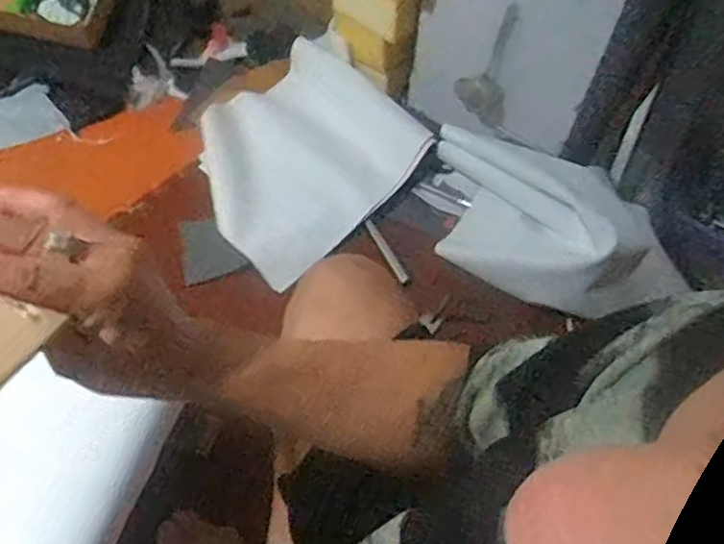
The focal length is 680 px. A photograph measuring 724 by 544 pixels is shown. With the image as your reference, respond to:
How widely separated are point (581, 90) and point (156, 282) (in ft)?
3.216

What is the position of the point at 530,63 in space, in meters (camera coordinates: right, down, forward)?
(0.283, -0.349, 1.148)

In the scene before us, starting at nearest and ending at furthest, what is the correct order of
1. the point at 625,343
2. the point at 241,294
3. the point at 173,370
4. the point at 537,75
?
the point at 625,343, the point at 173,370, the point at 241,294, the point at 537,75

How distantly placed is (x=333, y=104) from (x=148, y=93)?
1.130 ft

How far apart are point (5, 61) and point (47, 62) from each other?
7.5 cm

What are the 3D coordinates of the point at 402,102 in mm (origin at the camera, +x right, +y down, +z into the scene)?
(77, -319, 1286)

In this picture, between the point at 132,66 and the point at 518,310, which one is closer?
the point at 518,310

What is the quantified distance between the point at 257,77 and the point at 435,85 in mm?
354

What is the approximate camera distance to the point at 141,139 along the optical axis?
1266mm

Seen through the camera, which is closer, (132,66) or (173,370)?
(173,370)

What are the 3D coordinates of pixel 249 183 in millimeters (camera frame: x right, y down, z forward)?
(-186, -146, 1123)

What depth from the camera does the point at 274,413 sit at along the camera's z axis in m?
0.436

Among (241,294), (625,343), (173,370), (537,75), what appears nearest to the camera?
(625,343)

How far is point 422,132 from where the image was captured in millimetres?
1228

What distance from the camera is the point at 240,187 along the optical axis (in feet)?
3.644

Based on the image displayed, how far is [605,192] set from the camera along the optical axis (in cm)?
106.3

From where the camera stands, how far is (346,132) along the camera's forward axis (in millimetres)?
1239

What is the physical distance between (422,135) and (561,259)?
345 mm

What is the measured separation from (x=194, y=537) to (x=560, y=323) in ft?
2.028

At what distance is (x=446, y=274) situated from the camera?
108.2cm

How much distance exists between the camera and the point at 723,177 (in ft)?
4.381

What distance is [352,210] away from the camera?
1.160 m
